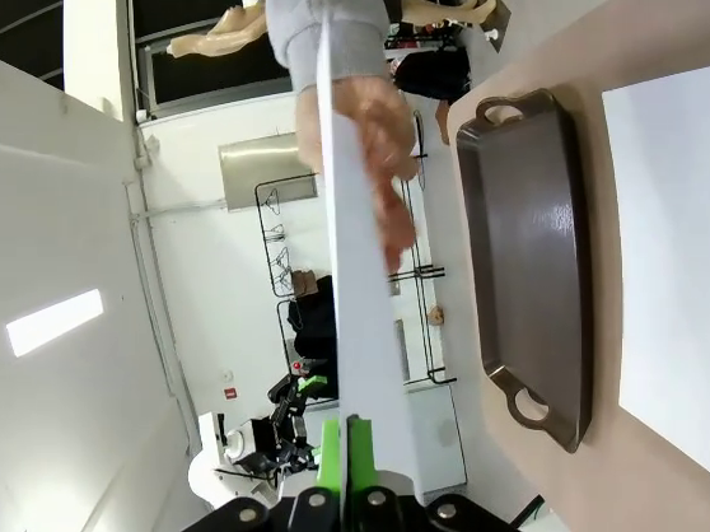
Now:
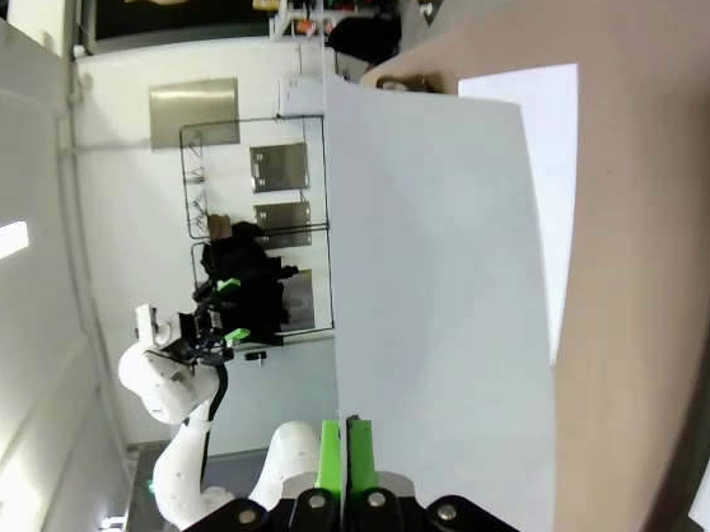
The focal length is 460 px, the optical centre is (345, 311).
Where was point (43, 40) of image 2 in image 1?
[103, 106]
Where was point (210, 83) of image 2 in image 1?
[281, 138]
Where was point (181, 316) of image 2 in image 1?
[254, 423]
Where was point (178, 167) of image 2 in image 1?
[257, 225]
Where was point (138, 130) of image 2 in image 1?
[211, 190]
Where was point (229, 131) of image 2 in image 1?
[306, 186]
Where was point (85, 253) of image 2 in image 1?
[168, 318]
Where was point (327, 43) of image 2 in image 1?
[395, 85]
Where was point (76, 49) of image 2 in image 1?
[139, 113]
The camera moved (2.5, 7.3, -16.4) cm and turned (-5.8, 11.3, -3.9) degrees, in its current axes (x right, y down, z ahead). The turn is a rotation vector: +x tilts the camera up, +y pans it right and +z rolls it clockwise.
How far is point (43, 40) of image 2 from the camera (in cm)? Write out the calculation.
In image 1: (103, 106)
Lens distortion: too large to triangulate
Estimated depth ≈ 300.7 cm
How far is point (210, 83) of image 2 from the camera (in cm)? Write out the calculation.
In image 1: (281, 138)
Lens distortion: too large to triangulate
Estimated depth ≈ 383.4 cm
